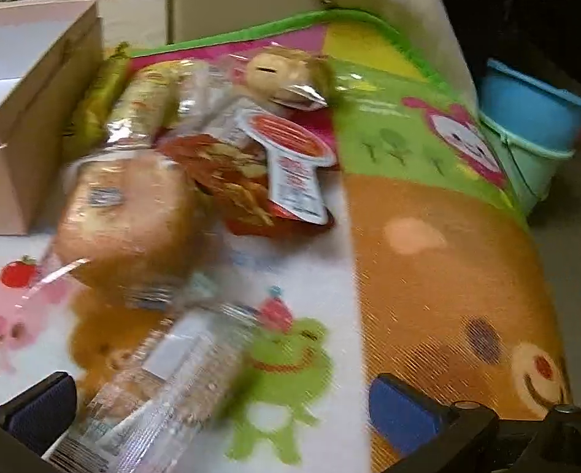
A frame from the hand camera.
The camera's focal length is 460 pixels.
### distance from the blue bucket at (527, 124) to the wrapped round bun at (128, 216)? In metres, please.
1.059

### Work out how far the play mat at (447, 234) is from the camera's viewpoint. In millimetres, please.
241

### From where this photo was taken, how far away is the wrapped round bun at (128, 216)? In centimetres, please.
16.3

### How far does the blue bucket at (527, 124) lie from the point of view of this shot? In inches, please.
38.2

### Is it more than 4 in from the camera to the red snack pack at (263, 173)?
Yes

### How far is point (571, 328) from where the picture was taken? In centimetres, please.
98.2

